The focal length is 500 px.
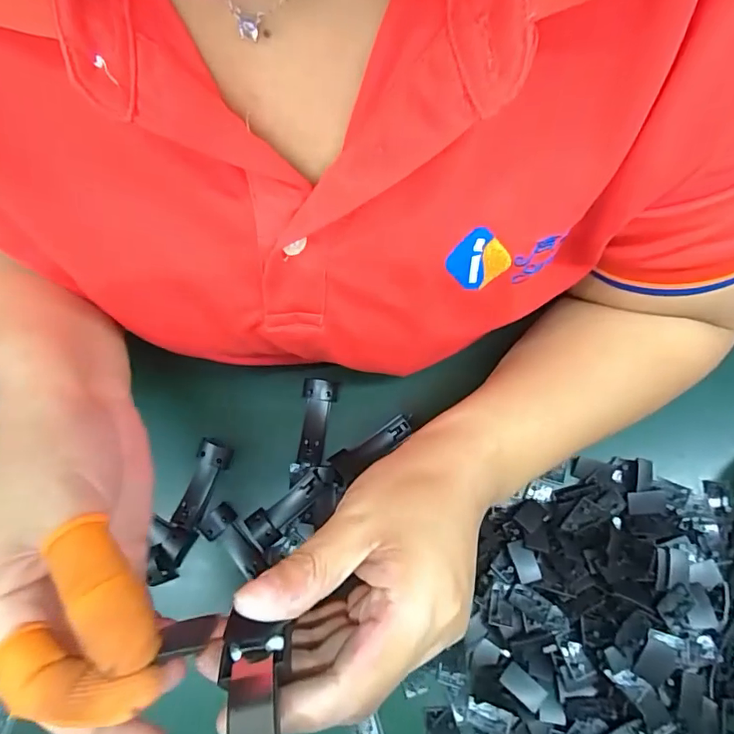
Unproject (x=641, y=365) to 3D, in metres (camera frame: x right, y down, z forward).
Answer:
(0.147, 0.001, 0.288)

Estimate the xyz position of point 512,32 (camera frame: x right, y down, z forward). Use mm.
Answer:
(41, -96, 155)

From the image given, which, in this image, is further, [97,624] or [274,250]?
[274,250]

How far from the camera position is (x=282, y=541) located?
12.96 inches

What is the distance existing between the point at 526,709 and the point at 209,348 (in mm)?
284

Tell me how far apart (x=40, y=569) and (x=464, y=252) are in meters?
0.205

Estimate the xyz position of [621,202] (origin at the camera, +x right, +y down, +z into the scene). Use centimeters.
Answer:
(9.5, -6.1, 20.3)

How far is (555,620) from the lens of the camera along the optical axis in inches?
12.44

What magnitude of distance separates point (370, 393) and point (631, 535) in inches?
7.65

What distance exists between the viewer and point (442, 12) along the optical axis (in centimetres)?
16.2

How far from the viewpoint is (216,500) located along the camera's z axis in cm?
33.7

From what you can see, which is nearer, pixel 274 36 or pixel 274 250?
pixel 274 36

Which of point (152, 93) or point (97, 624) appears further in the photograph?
point (152, 93)

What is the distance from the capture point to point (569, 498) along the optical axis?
34.7 centimetres

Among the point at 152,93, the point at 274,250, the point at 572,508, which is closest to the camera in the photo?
the point at 152,93

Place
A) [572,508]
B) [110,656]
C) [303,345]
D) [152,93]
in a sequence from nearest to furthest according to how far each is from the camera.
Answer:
[110,656] → [152,93] → [303,345] → [572,508]

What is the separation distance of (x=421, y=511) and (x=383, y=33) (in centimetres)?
16.6

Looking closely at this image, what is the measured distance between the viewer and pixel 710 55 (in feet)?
0.542

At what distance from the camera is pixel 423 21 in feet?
0.544

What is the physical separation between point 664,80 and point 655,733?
0.344m

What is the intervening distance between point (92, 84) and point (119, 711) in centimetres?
18.9

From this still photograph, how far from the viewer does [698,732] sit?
311mm

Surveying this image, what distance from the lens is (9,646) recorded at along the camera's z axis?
14.6cm
